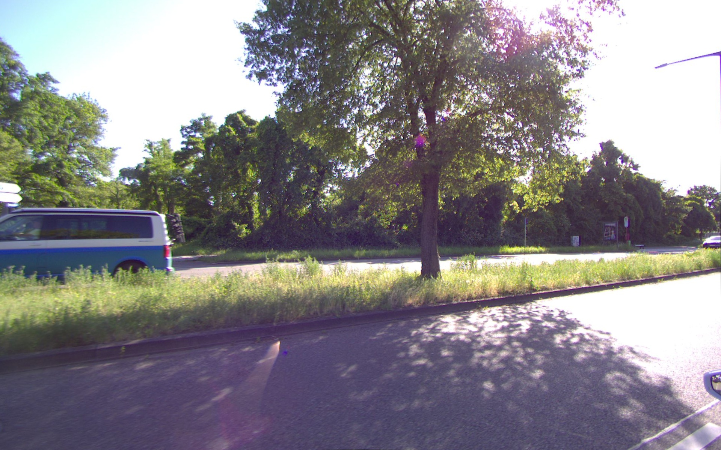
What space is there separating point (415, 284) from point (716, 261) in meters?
17.9

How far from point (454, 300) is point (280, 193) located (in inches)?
811

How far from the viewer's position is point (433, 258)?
8553 millimetres

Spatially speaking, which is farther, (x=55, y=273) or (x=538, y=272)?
(x=538, y=272)

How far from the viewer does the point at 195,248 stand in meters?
10.00

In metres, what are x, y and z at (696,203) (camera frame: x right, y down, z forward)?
(54.91, -3.88, 60.97)

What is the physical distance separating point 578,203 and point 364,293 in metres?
51.1

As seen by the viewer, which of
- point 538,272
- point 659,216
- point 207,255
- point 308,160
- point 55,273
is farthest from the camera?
point 659,216

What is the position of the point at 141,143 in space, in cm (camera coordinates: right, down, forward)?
(-3286, -1200, 5465)

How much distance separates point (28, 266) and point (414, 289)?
29.0ft

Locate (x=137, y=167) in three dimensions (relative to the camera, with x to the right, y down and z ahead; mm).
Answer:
(-30841, -7898, 50434)

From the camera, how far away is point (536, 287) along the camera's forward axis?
8.44m

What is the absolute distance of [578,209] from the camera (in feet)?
159

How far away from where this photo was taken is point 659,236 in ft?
181

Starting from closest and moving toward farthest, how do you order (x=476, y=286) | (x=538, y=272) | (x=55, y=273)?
(x=476, y=286), (x=55, y=273), (x=538, y=272)

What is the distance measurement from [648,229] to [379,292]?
205 ft

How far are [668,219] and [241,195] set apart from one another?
197 feet

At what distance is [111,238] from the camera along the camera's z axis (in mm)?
8975

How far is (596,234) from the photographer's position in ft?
159

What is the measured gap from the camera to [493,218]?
41.6m

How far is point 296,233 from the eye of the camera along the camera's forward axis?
28.6 m

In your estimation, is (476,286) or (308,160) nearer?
(476,286)

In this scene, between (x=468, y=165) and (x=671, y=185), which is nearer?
(x=468, y=165)
